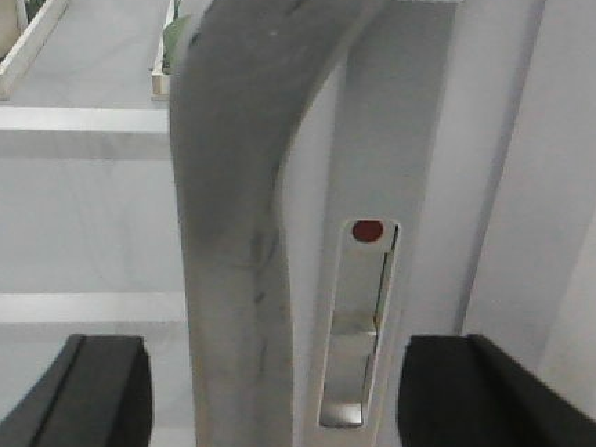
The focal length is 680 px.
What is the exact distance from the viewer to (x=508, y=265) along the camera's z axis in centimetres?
24.2

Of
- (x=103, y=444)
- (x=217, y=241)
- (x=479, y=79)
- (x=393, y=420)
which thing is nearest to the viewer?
(x=103, y=444)

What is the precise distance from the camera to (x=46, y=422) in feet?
0.283

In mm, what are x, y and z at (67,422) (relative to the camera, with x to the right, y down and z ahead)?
(-29, 25, 86)

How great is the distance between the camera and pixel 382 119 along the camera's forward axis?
0.677ft

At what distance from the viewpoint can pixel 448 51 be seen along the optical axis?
20.2cm

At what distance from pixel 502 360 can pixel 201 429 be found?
0.130 metres

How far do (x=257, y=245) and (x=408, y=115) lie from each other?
0.074m

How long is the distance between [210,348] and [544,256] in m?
0.124

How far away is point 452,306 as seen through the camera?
0.245 m

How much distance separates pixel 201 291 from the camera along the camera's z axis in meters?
0.174

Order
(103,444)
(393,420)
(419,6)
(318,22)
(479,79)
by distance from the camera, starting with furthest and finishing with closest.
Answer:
(393,420) → (479,79) → (419,6) → (318,22) → (103,444)

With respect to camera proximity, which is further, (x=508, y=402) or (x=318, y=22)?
(x=318, y=22)

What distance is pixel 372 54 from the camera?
19.3cm

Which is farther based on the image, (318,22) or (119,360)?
(318,22)

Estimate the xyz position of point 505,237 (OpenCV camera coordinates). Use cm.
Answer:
(7.0, 0.5, 23.5)

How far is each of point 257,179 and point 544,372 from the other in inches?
6.63

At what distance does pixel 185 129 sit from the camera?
0.139 metres

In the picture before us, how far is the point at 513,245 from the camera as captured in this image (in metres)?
0.240

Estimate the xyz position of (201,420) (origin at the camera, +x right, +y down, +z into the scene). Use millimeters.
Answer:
(-29, 59, 208)

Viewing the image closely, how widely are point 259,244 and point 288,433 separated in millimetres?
80

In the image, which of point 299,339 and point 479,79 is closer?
point 479,79

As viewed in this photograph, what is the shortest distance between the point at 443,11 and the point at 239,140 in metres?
0.087
